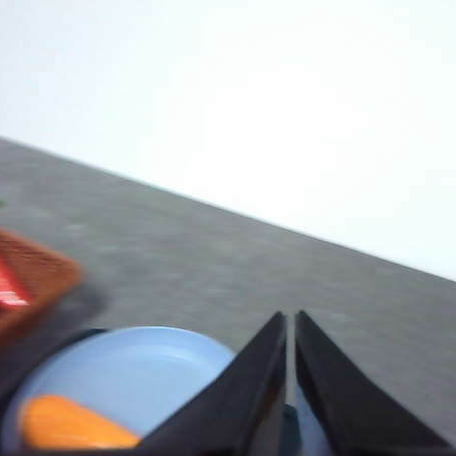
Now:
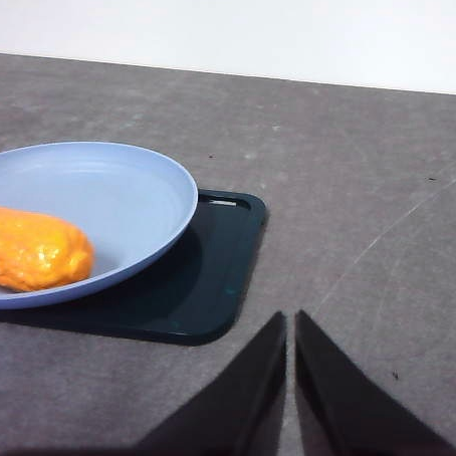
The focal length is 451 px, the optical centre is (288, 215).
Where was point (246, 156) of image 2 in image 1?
hidden
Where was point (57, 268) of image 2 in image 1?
out of view
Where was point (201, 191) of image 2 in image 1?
hidden
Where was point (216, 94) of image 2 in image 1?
[299, 262]
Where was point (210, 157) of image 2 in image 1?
hidden
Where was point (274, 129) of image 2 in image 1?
[342, 319]
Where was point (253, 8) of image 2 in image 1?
[346, 193]
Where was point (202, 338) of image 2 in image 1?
out of view
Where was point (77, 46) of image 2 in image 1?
[195, 189]
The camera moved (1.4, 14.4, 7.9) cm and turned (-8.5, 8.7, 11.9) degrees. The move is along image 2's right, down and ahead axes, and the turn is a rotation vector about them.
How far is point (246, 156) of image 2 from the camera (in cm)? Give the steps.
Match in image 1: hidden, so can't triangulate
Depth ≈ 47.7 cm
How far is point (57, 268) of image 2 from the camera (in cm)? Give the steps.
Match in image 1: out of view, so can't triangulate
Depth ≈ 25.4 cm
